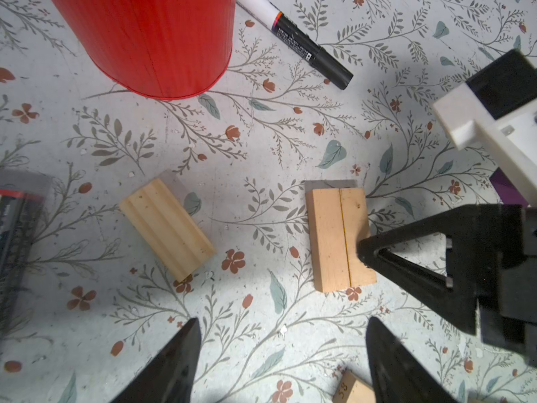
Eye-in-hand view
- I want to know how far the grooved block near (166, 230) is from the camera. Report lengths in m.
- 0.145 m
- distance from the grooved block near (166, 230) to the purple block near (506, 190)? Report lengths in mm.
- 349 mm
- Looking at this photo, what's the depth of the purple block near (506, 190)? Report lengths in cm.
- 25.8 cm
